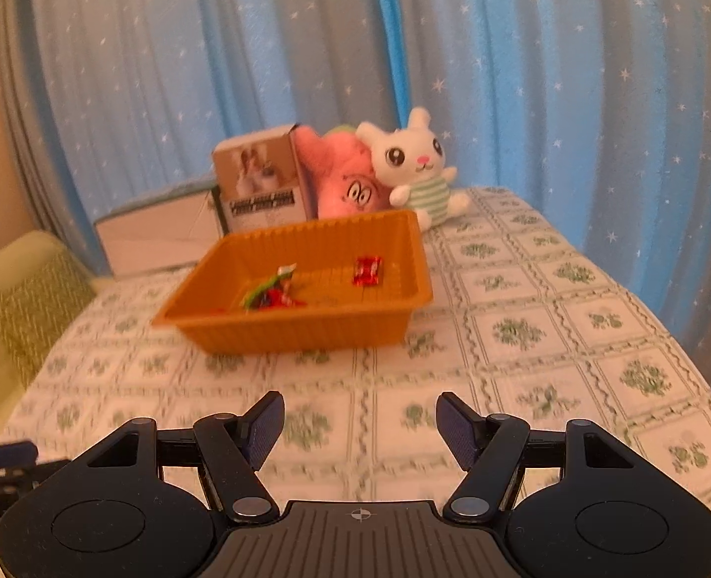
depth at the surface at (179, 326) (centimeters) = 34
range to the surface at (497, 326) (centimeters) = 35
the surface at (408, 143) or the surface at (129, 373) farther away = surface at (408, 143)
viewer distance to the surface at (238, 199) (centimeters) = 58
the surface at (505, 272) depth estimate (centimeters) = 43
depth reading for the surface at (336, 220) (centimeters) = 48
